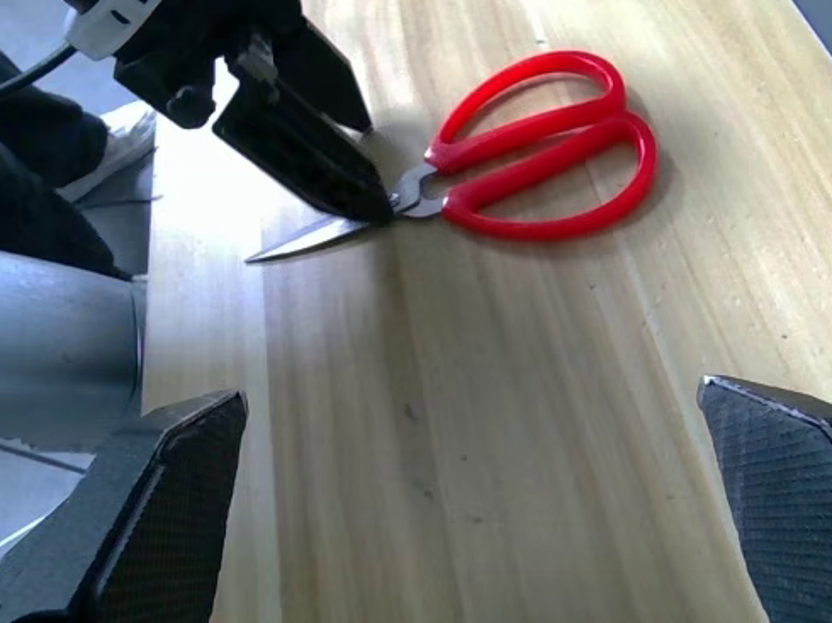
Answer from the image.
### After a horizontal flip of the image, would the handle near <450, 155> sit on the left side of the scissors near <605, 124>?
No

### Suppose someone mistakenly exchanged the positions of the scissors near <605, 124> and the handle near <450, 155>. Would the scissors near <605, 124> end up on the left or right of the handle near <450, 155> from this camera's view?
Left

